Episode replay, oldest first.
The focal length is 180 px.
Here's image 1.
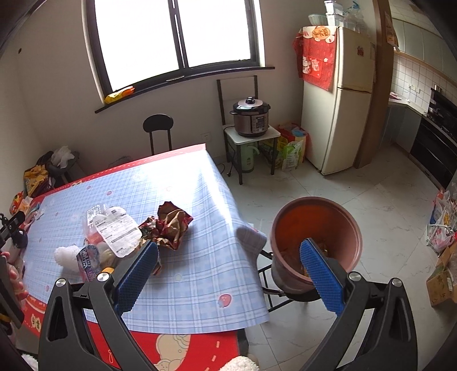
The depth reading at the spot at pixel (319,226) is 513 mm.
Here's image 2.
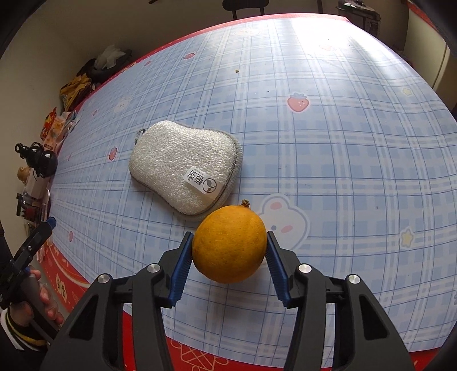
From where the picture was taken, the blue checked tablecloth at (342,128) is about 142 mm away.
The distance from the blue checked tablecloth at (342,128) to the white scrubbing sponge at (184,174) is 166 mm.
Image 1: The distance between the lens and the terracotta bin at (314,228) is 525 mm.
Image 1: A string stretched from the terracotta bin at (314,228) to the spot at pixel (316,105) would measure 1254 mm.
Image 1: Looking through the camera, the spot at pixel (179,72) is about 1217 mm away.
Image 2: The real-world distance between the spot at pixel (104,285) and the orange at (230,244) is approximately 70 mm.
